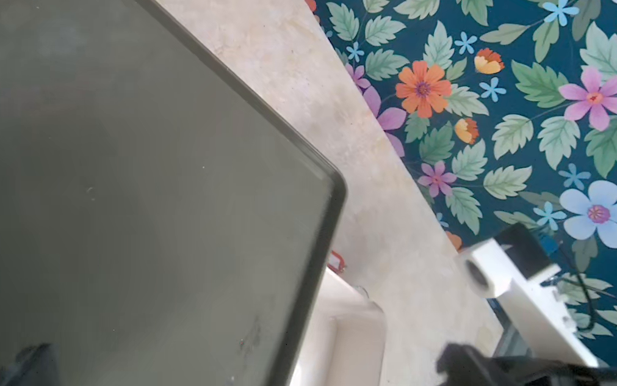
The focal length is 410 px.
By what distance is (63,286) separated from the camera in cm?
14.6

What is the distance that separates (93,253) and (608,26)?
628mm

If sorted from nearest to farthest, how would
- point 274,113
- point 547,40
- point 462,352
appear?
point 462,352, point 274,113, point 547,40

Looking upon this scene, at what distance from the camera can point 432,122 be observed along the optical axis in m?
0.706

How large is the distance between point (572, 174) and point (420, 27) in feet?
0.953

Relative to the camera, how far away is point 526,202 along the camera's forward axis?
67.5 centimetres

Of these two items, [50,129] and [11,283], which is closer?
[11,283]

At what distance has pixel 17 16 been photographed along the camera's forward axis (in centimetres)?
15.9

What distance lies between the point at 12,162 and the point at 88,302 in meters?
0.059

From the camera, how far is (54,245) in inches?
5.81

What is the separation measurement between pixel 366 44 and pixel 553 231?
0.394m

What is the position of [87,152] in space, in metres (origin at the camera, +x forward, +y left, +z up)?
(0.165, 0.096, 0.016)

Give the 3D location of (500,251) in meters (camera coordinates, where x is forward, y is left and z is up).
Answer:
(0.294, -0.123, -0.033)

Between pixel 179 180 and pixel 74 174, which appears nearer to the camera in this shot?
pixel 74 174

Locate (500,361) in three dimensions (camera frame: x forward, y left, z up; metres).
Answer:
(0.280, -0.114, -0.093)

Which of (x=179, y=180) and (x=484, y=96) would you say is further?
(x=484, y=96)

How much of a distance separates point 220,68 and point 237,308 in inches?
4.70

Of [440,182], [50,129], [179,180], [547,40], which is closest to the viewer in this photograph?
[50,129]

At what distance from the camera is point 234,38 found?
0.545m

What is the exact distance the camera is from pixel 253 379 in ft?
0.600

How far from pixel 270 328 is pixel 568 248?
0.615 m

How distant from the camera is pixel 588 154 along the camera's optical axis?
0.604 meters

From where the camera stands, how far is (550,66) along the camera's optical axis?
1.915 ft
